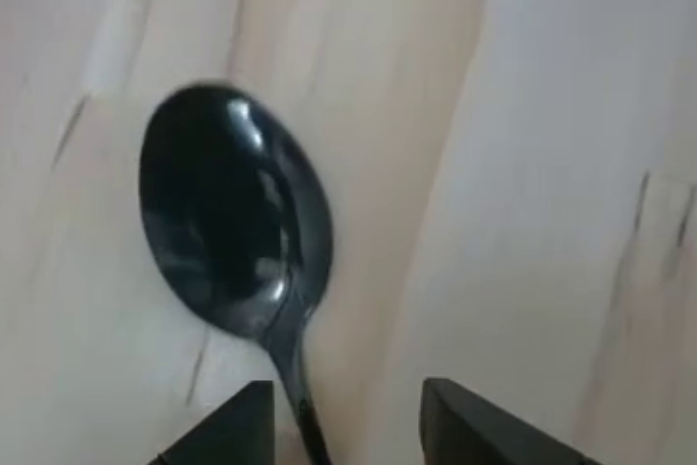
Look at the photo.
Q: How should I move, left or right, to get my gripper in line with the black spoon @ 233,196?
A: Left
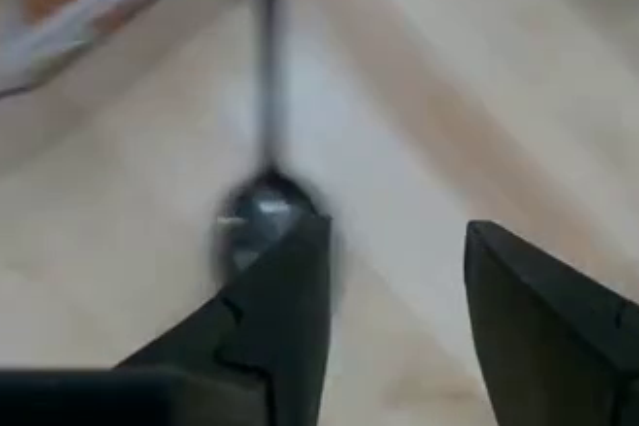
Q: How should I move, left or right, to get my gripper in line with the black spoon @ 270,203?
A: Left
